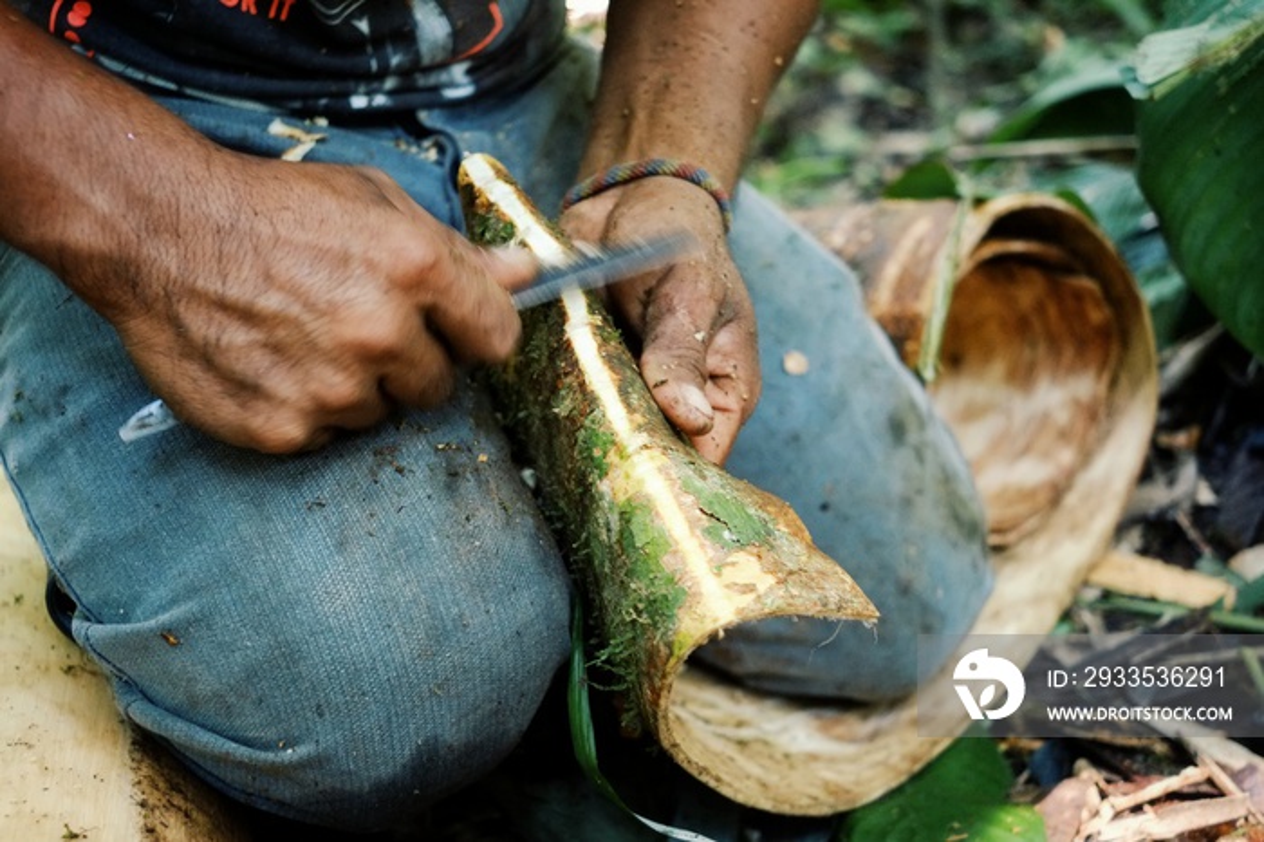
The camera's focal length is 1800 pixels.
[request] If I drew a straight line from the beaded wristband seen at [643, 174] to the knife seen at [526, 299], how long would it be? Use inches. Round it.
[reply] Roughly 4 in.
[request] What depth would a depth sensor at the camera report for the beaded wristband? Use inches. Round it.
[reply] Somewhere near 29 in.
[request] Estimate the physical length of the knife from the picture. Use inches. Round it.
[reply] Best guess, 9 in.
